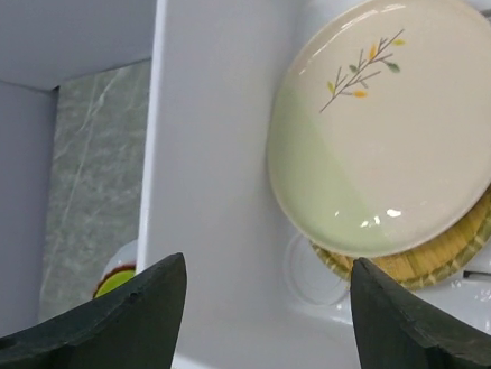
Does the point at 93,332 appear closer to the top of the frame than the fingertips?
no
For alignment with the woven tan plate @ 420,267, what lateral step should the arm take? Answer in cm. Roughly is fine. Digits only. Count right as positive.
11
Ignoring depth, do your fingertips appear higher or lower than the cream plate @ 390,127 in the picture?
lower
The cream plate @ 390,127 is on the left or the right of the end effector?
right
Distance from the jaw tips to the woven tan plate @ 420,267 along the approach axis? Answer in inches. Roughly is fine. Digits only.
4
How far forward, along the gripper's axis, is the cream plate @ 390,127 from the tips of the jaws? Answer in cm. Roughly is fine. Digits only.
19
